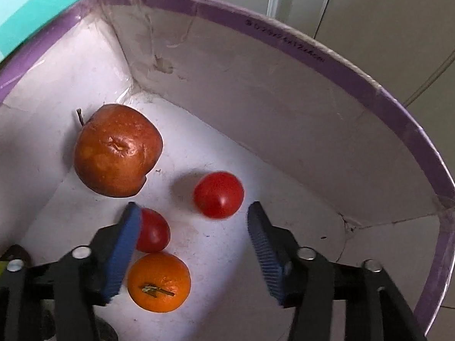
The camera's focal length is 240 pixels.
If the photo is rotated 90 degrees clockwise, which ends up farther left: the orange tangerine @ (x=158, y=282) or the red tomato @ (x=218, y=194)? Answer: The orange tangerine
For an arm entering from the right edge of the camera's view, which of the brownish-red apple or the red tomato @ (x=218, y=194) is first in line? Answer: The red tomato
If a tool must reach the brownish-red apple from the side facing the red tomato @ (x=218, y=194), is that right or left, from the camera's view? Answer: Right
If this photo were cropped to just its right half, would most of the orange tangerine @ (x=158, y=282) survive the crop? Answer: No
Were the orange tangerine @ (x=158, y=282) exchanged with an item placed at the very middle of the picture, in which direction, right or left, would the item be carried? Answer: Left
